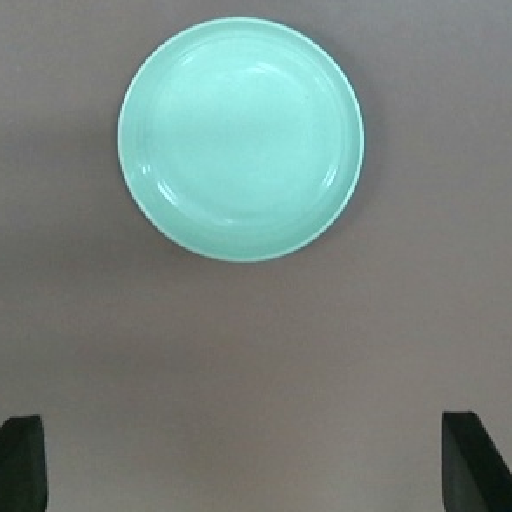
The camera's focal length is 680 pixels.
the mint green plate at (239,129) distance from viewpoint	56 cm
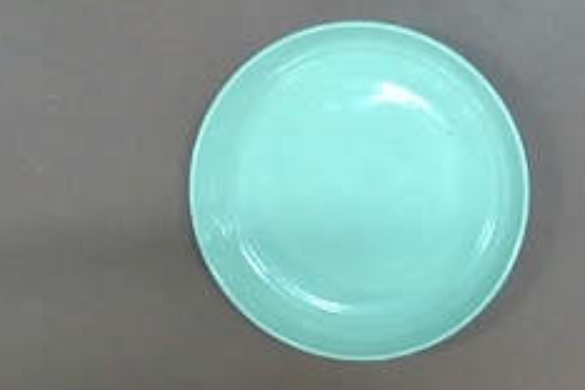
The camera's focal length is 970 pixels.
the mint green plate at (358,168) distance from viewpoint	58 cm
